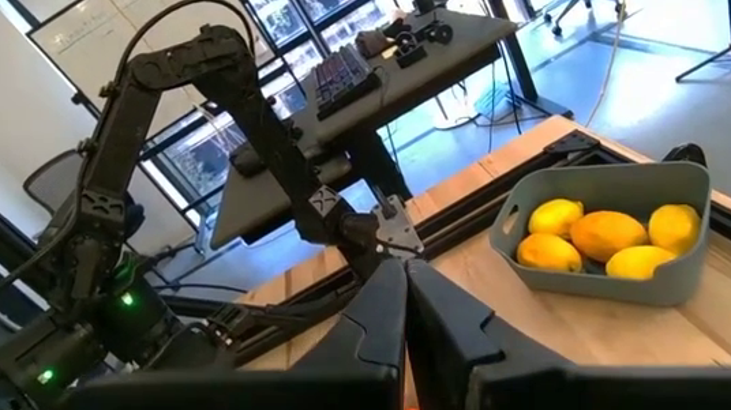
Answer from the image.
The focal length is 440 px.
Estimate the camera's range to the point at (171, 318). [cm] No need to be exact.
~45 centimetres.
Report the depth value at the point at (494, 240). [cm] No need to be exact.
~53 centimetres.
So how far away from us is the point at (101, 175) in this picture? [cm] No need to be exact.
~42 centimetres.
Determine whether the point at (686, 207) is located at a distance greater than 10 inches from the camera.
Yes.
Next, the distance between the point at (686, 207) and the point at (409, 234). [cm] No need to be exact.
~35 centimetres.
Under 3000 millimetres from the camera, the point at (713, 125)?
Yes.
